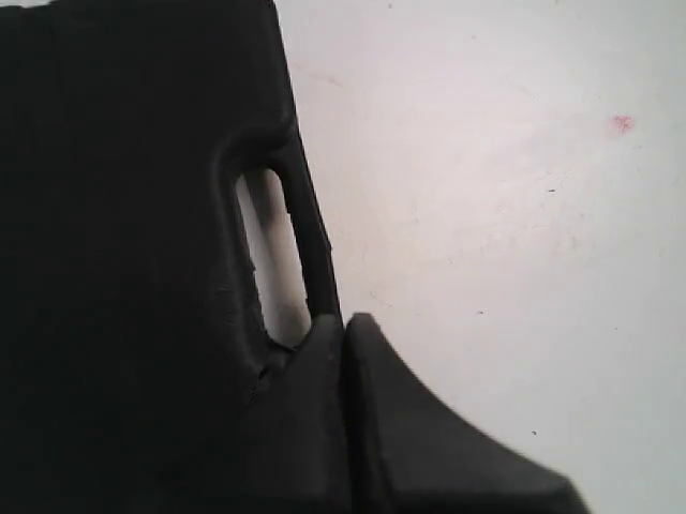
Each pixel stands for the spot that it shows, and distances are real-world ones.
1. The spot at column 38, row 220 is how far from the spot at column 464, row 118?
23.7 centimeters
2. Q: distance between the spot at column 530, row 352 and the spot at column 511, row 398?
2.9 centimeters
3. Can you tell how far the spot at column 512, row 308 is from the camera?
31.6 centimeters
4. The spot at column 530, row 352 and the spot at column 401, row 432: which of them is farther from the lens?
The spot at column 530, row 352
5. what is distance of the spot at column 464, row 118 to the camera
32.6 centimeters
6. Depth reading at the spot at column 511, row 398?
30.9 centimeters
